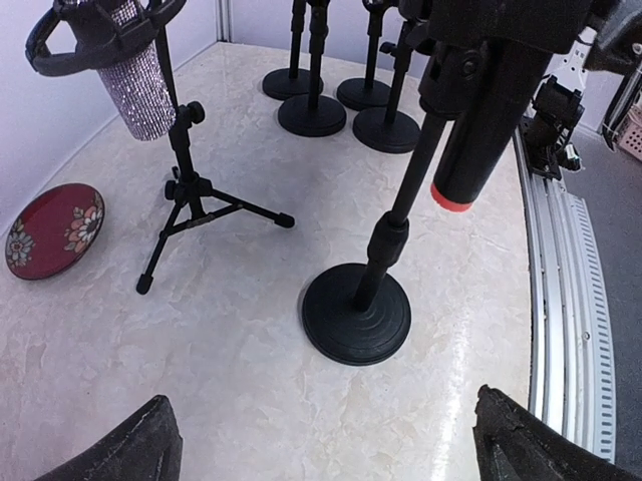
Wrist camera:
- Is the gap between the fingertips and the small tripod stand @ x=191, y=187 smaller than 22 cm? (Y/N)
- N
